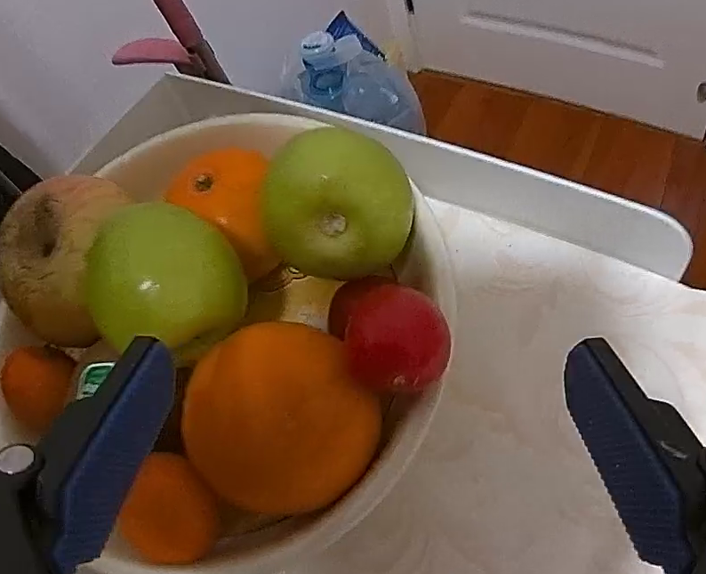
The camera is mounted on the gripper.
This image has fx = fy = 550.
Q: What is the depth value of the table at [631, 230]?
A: 7.3 in
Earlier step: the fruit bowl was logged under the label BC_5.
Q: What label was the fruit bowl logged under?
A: The fruit bowl was logged under the label BC_5.
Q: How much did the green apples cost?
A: I can't tell the price of the green apples from a photo.
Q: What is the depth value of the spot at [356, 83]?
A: 32.6 in
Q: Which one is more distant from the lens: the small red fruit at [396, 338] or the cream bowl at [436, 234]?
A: The cream bowl
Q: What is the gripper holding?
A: The gripper isn't holding anything; its jaws are open.
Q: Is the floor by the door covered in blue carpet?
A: No, the floor by the door is reddish-brown wood.
